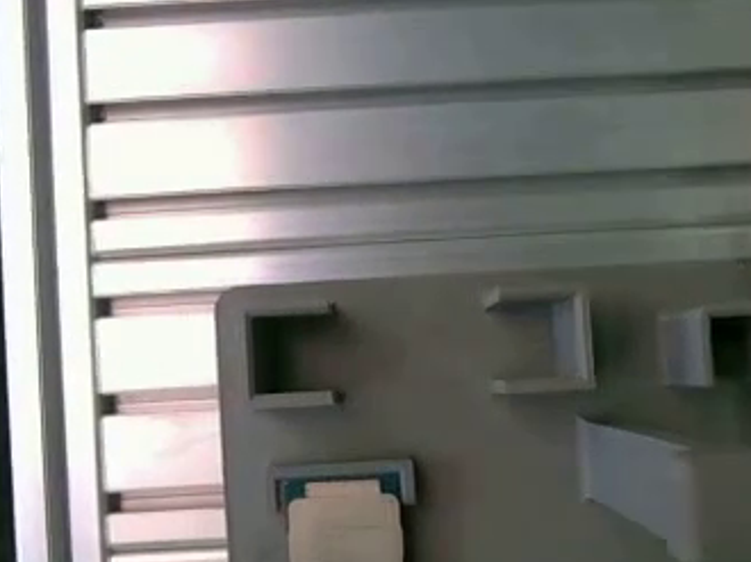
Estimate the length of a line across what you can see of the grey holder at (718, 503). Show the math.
True span ≈ 2.9 cm
Edges: (674, 558), (693, 443)
Span in the image = √((693 − 674)² + (558 − 443)²) = 117 px
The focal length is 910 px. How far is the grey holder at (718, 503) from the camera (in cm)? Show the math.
Depth = focal length × true span / span in the image = 910 × 2.9 / 117 = 22.6 cm
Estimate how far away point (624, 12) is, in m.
0.373
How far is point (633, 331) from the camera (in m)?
0.363
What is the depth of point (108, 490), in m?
0.366
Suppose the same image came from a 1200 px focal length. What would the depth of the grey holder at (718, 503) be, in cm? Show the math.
Depth = focal length × true span / span in the image = 1200 × 2.9 / 117 = 29.7 cm
